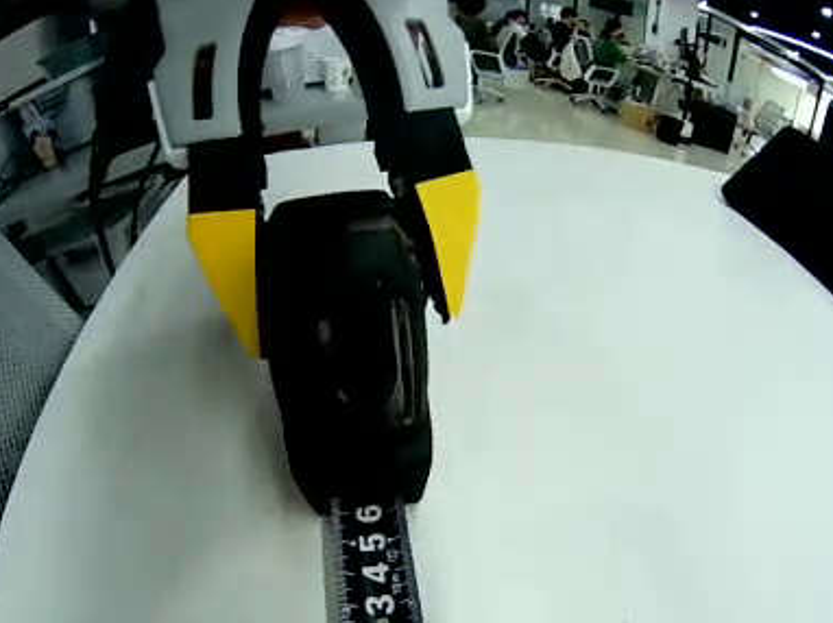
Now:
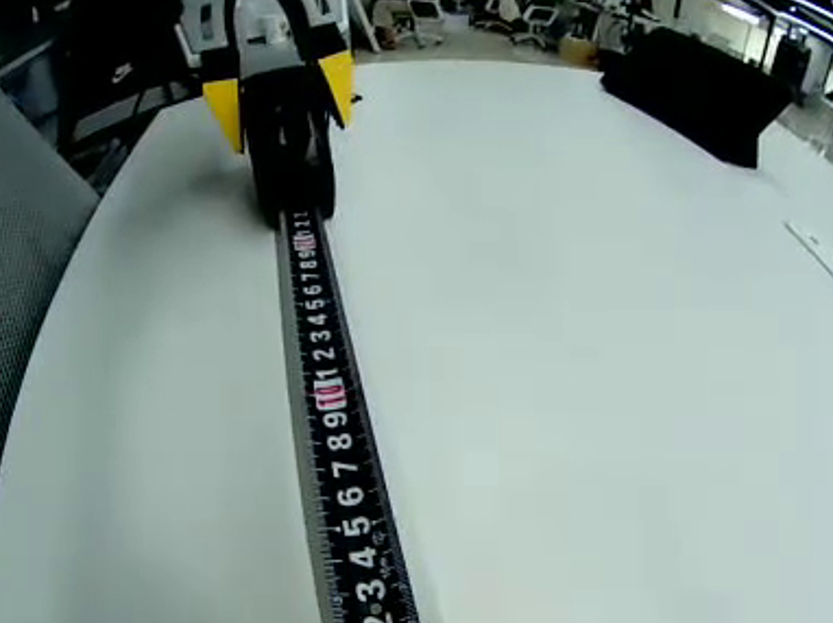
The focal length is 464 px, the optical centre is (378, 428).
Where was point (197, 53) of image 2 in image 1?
[181, 145]
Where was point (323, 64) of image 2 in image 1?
[420, 192]
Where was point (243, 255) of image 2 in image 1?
[263, 552]
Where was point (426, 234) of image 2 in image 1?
[561, 545]
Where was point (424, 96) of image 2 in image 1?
[526, 204]
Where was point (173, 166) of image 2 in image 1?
[181, 288]
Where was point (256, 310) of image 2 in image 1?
out of view
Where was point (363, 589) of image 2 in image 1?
moved
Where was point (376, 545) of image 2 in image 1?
moved
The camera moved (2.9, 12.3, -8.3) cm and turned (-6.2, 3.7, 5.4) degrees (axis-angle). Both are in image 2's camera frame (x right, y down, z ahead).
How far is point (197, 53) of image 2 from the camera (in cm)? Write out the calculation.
Match in image 1: (181, 145)
Lens distortion: too large to triangulate
Depth by eye ≈ 18.4 cm
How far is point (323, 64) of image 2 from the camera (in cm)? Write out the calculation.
Match in image 1: (420, 192)
Lens distortion: too large to triangulate
Depth by eye ≈ 20.6 cm
